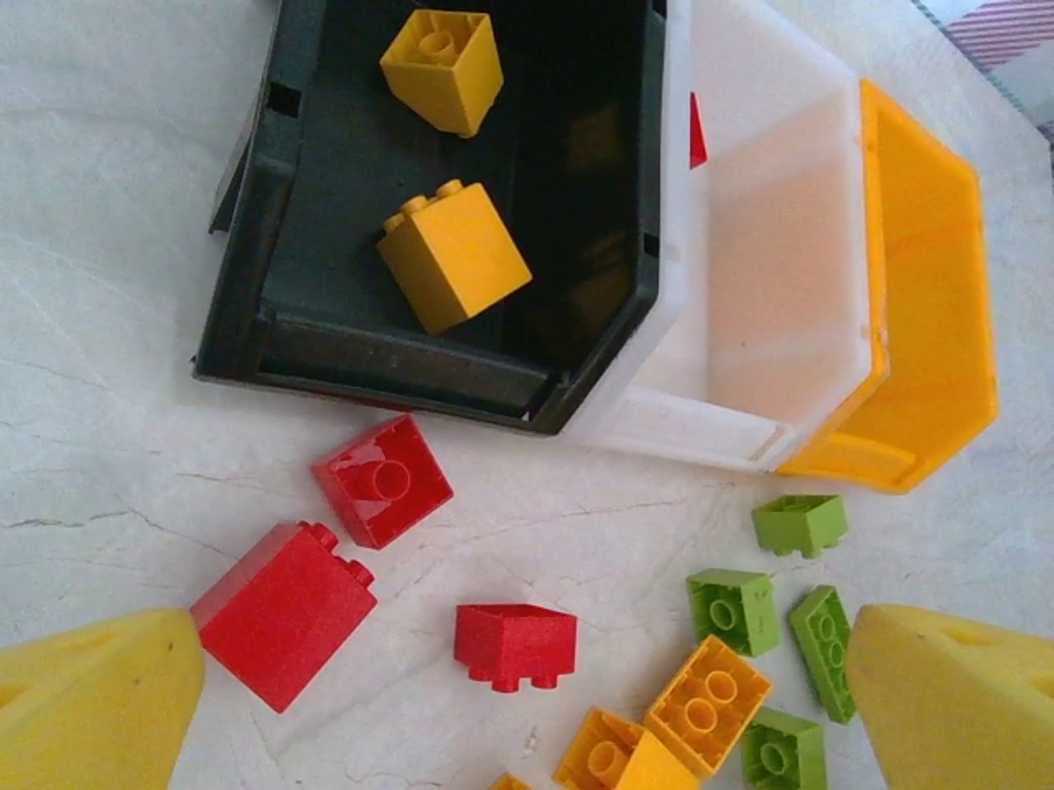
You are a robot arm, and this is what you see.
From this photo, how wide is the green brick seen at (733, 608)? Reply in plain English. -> 3.7 cm or so.
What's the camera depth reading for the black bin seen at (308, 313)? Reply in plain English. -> About 17.3 cm.
